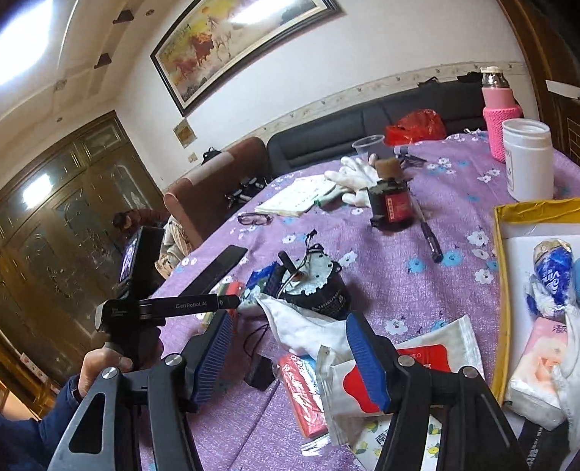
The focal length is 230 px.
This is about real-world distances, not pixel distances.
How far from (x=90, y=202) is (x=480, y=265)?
365.8 centimetres

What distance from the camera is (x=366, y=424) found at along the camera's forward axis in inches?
4.22

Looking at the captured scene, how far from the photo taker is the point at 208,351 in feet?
0.26

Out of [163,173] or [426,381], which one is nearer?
[426,381]

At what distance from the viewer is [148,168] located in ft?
9.98

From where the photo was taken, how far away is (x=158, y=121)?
235.4 cm

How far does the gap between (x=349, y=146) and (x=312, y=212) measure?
1.14 meters

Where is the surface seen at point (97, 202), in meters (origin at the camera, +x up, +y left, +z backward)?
(0.522, 2.657, -2.394)

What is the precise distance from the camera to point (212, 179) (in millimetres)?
1547

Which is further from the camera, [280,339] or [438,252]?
[438,252]

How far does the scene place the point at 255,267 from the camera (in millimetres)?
385

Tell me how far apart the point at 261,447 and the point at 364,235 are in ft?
0.91

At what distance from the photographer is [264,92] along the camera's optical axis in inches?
66.31

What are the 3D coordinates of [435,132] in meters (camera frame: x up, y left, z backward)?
(0.526, -0.717, -0.915)

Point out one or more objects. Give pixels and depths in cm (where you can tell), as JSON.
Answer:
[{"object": "yellow-rimmed tray", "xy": [499, 264]}, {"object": "white cloth", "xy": [302, 328], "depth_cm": 17.5}]

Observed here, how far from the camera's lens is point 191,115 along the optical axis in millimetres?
2120

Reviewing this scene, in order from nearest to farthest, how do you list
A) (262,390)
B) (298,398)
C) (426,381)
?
(426,381), (298,398), (262,390)

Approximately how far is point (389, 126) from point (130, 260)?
1308mm
